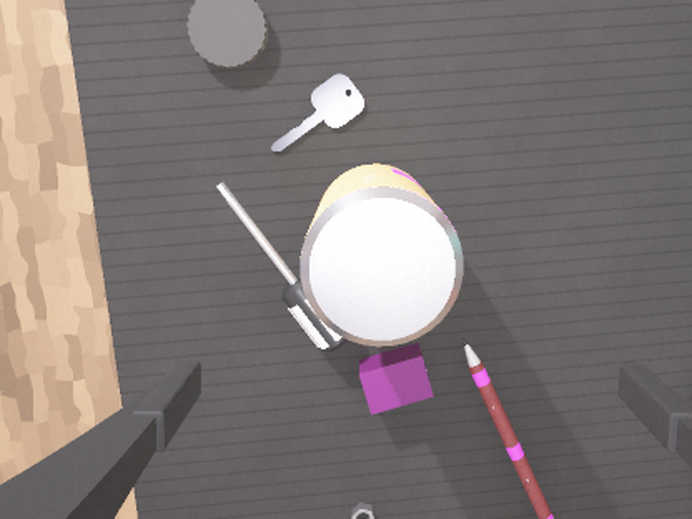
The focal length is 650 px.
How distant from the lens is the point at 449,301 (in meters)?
0.261

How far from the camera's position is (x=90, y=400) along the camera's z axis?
1082mm

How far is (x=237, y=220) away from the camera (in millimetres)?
378

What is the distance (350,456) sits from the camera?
40.9cm

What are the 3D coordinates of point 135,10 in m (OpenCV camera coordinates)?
(-0.114, -0.136, 0.353)

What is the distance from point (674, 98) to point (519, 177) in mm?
101

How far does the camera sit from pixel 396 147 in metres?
0.366

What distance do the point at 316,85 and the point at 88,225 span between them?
759 mm

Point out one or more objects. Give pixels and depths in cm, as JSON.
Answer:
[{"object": "key", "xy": [326, 108], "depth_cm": 35.9}, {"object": "screwdriver", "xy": [293, 290], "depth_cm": 36.4}, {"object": "pen", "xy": [511, 444], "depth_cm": 39.6}, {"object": "can", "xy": [380, 258], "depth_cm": 25.6}, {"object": "block", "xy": [395, 378], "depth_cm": 37.4}, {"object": "cap", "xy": [228, 27], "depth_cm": 34.3}]

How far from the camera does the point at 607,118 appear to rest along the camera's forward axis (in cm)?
36.0

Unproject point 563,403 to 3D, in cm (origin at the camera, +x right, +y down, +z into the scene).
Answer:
(13.5, 8.9, 39.9)

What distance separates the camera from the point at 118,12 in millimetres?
353

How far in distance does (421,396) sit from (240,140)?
179 millimetres

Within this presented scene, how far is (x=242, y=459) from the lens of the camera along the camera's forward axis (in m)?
0.411
